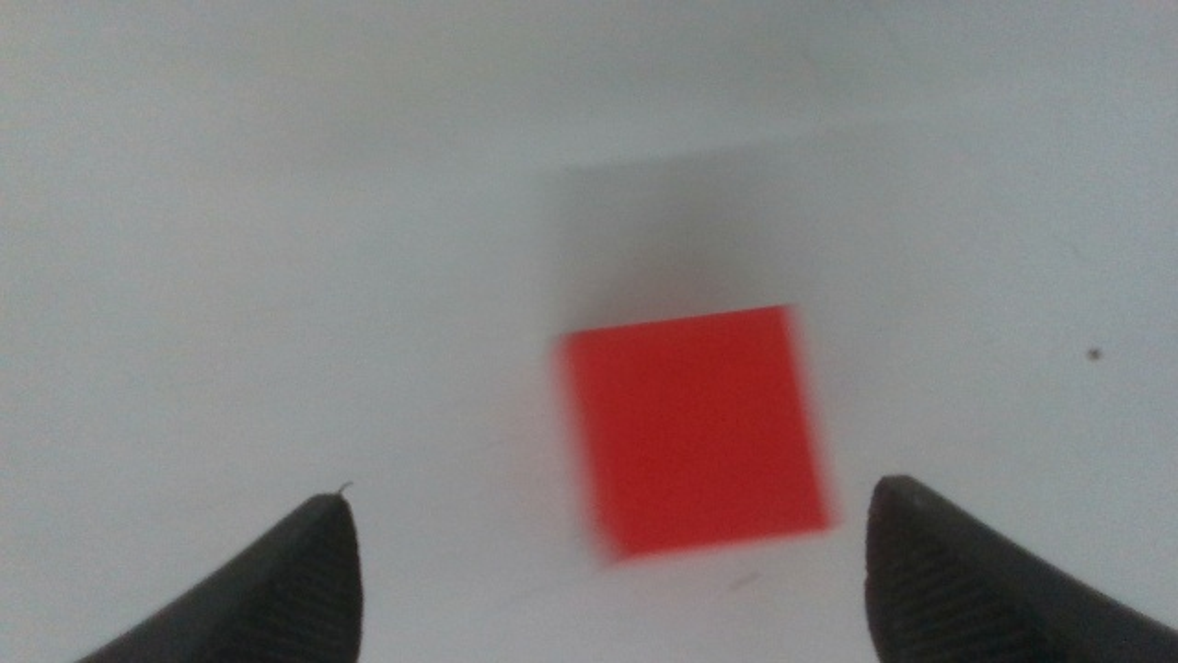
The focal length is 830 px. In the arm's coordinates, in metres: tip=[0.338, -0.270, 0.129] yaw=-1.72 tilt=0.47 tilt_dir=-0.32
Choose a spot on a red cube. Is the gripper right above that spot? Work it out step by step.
Red cube: pixel (694, 428)
Going straight down, the gripper lands at: (590, 489)
Error right in the picture ≈ 0.023 m
Error up in the picture ≈ 0.013 m
Picture right, in the arm's axes = (cos(yaw), sin(yaw)) = (cos(-1.72), sin(-1.72)) = (-0.149, -0.989)
Picture up, in the arm's axes = (-sin(yaw), cos(yaw)) = (0.989, -0.149)
Move = error right * picture right + error up * picture up = 0.023 * (-0.149, -0.989) + 0.013 * (0.989, -0.149) = (0.009, -0.025) m
Target = tip + move = (0.338, -0.270) + (0.009, -0.025) = (0.347, -0.295) m
Length of the move = sqrt(0.009^2 + (-0.025)^2) = 0.027 m
Lined up (within 0.02 m)? 0.027 >= 0.02, so no
